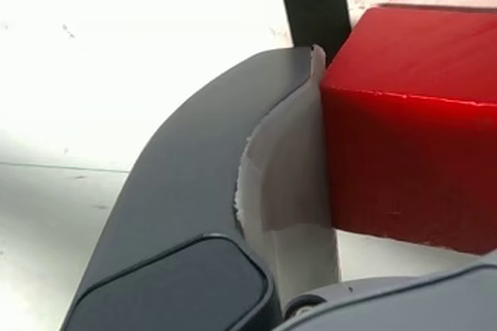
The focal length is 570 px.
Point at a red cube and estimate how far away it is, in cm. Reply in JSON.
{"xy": [426, 84], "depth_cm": 11.2}
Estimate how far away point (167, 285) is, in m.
0.069
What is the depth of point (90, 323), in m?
0.066
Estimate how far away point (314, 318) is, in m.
0.060
